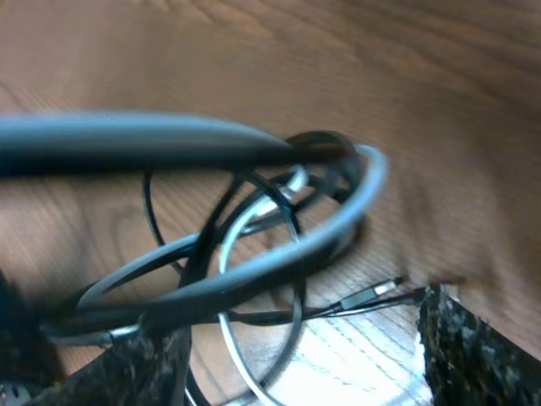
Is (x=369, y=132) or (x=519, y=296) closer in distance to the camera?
(x=519, y=296)

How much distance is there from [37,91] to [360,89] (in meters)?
0.489

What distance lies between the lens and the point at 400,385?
0.646ft

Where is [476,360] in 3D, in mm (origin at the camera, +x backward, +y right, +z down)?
(-65, 39, 30)

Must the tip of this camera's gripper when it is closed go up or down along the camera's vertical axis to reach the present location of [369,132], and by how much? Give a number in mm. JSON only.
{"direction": "up", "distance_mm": 81}

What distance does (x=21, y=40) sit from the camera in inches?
23.86

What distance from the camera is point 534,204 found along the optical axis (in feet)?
0.579

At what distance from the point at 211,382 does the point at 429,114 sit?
238 millimetres

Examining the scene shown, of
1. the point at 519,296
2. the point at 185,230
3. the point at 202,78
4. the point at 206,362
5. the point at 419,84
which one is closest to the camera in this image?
the point at 519,296

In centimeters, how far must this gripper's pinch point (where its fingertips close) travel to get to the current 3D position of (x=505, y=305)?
13.9

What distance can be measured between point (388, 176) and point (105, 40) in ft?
1.326

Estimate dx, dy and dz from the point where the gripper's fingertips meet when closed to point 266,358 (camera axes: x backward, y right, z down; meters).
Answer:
(-0.153, -0.009, 0.070)

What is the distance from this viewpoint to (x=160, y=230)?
333 mm

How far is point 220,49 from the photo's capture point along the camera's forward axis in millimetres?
336

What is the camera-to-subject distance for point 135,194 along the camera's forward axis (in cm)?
36.3

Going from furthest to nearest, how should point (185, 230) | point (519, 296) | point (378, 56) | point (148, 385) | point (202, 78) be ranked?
point (202, 78), point (185, 230), point (378, 56), point (519, 296), point (148, 385)

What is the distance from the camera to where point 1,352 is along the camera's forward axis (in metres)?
0.391

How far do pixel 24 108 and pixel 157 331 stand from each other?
1.938ft

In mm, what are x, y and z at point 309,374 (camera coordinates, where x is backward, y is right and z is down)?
(-228, 25, 108)

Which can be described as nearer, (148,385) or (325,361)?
(148,385)

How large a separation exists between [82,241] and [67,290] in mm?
53

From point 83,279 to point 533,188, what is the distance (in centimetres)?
39.4

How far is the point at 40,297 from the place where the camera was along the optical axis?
42.5 centimetres

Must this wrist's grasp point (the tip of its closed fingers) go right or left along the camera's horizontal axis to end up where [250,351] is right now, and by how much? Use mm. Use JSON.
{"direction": "left", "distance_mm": 20}

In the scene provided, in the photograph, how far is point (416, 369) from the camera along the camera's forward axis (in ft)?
0.636

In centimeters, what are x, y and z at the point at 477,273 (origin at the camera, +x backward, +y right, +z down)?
(-18.6, 11.0, 3.7)

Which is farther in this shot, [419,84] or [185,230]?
[185,230]
